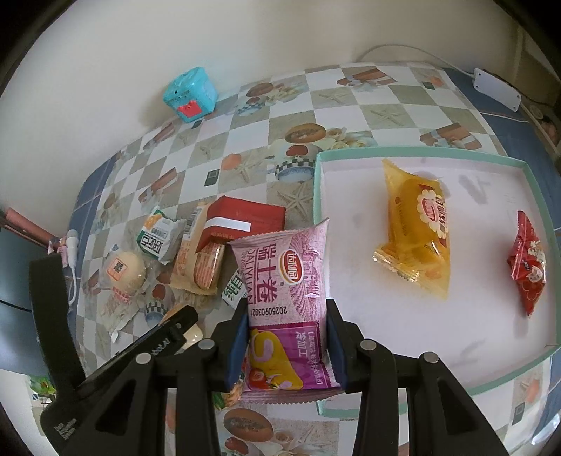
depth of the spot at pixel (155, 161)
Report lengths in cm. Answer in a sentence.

Measured from the camera, the spot at pixel (155, 161) is 33.6 cm away.

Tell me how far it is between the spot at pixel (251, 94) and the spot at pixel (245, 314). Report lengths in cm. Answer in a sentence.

In the real scene, the spot at pixel (251, 94) and the spot at pixel (245, 314) are separated by 38.5 cm, point to point.

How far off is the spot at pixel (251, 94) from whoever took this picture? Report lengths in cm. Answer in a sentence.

The spot at pixel (251, 94) lies at roughly 32.2 cm from the camera.

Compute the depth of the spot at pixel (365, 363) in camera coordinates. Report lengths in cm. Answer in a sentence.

The spot at pixel (365, 363) appears at a camera distance of 6.8 cm.

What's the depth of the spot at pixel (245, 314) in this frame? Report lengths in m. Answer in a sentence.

Looking through the camera, the spot at pixel (245, 314) is about 0.101 m away.

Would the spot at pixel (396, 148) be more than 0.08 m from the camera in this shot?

Yes.

